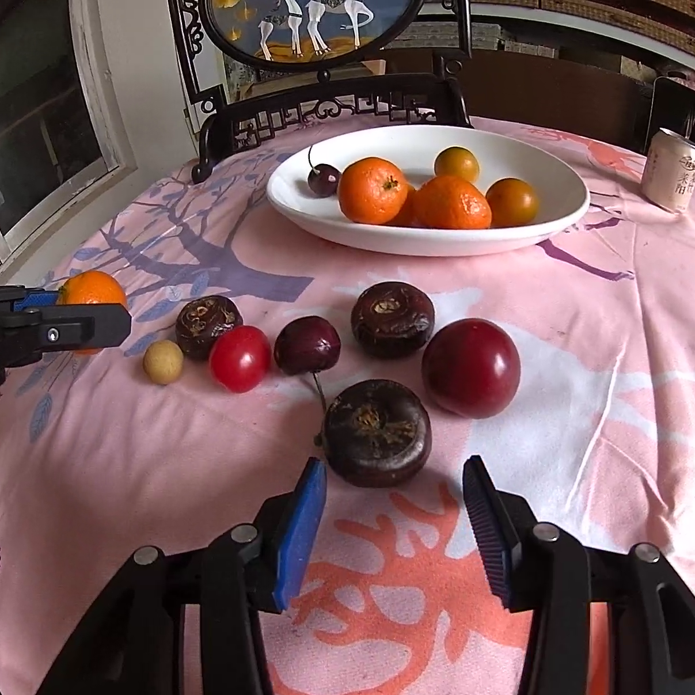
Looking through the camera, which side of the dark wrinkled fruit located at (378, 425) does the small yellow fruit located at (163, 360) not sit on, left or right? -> Right.
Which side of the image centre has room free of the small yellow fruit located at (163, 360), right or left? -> Right.
